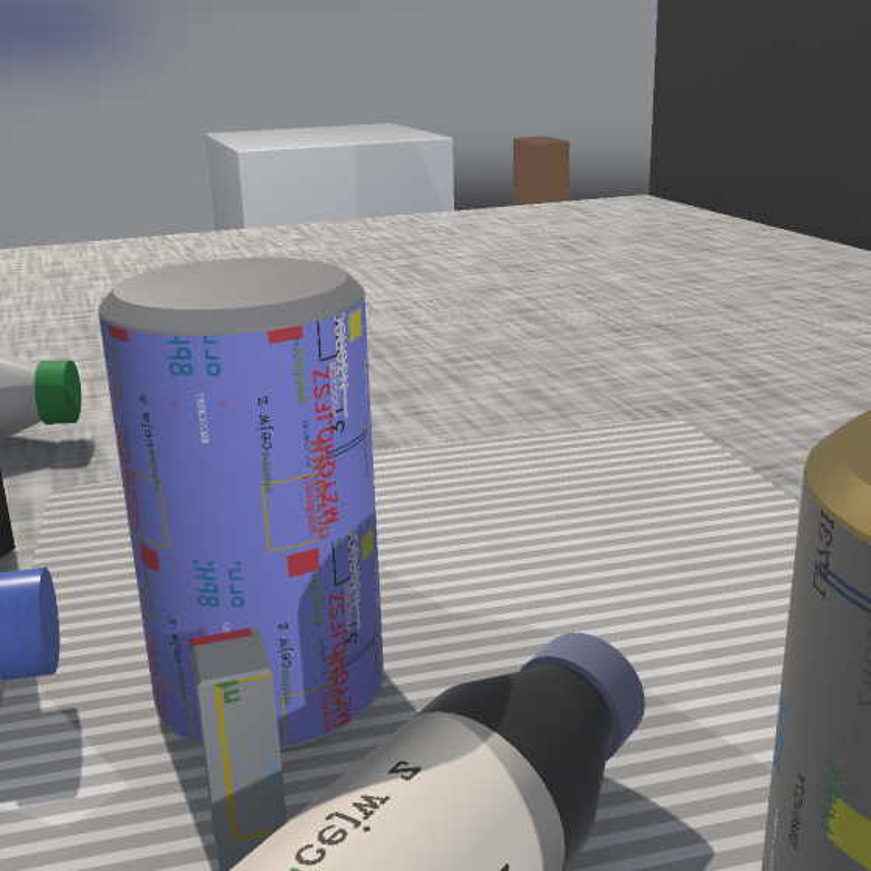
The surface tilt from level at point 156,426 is 90 deg.
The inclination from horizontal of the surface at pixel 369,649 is 90 deg.
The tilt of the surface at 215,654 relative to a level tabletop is 0 deg.
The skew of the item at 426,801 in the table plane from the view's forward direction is 36 deg.
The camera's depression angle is 21 deg.
